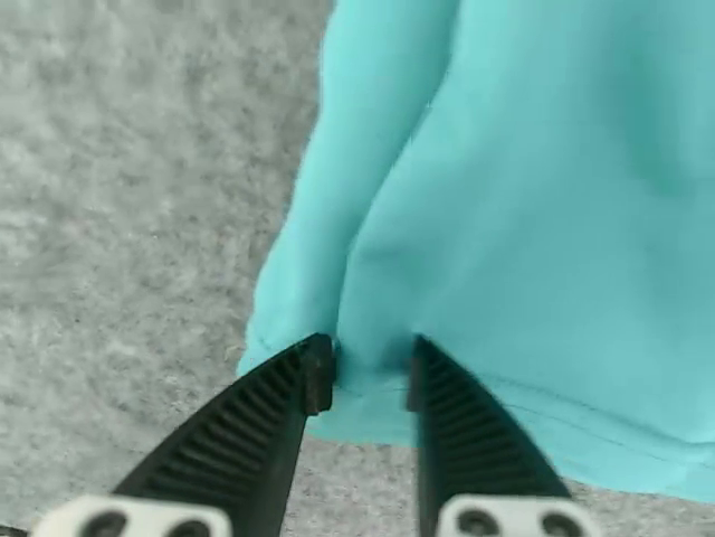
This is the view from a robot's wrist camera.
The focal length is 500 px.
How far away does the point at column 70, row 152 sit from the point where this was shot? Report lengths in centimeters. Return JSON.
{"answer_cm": 13.1}
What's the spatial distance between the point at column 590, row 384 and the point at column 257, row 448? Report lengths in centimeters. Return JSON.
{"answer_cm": 9.5}
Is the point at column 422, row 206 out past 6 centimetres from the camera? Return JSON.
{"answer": true}
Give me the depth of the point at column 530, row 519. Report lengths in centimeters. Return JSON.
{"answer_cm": 7.3}
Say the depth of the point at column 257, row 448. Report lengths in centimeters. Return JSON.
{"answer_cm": 9.2}
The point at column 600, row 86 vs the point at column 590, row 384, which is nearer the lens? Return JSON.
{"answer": "point at column 600, row 86"}
